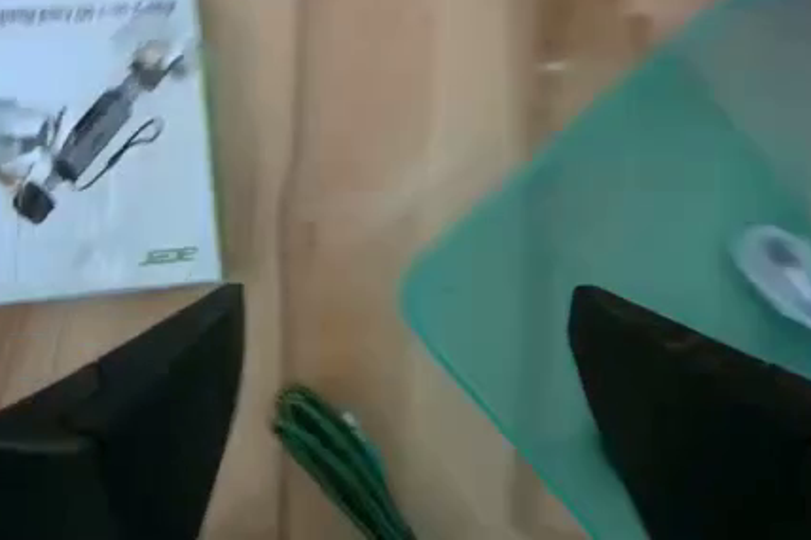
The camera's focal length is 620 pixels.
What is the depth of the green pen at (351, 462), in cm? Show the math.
Real size: about 2.5 cm
Edges: (322, 489), (373, 443)
Size in the image = sqrt((373 - 322)^2 + (489 - 443)^2) = 69 px
Distance = focal length * real size / size in the image = 620 * 2.5 / 69 = 22.5 cm
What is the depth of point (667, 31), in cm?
26.7
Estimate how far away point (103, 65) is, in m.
0.219
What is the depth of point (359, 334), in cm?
24.2
